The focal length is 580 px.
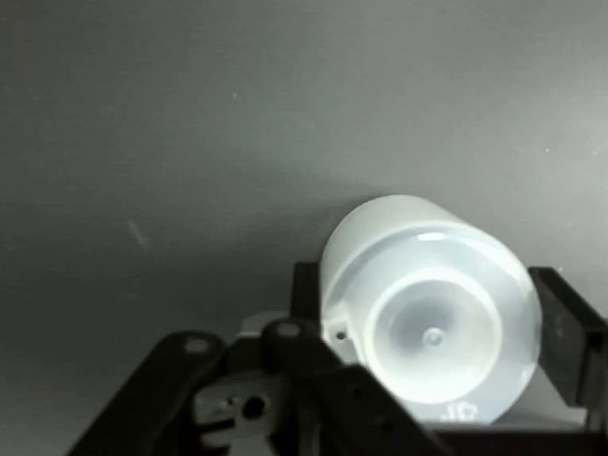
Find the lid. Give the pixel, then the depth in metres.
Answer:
(433,317), 0.156 metres

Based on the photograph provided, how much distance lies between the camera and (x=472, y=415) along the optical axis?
0.158 m

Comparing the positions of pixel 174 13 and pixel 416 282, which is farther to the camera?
pixel 174 13

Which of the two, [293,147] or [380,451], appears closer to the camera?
[380,451]

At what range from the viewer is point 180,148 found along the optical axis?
20.2cm

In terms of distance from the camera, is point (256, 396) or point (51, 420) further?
point (51, 420)

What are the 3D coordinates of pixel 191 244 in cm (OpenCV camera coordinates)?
(-4.0, 0.6, 20.7)

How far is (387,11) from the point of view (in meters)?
0.197

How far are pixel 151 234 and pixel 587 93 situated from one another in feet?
0.528

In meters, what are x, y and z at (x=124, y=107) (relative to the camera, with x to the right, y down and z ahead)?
(-0.061, -0.041, 0.200)

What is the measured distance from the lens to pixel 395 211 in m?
0.182

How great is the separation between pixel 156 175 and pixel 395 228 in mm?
89

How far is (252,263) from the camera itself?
20.8cm

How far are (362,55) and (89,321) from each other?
134 millimetres

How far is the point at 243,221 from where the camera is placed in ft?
0.675

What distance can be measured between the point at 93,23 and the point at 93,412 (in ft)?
0.451

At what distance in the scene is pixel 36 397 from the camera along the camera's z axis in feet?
0.701

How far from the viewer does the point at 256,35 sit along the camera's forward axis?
7.77 inches
